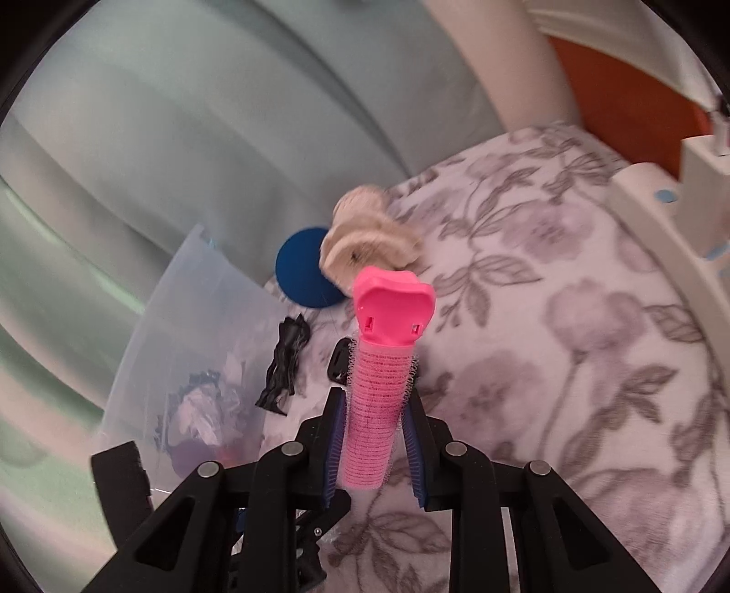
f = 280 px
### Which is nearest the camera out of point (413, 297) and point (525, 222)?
Point (413, 297)

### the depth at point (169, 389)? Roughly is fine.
20 centimetres

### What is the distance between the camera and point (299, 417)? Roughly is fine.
24 centimetres

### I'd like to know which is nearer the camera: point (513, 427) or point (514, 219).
Point (513, 427)

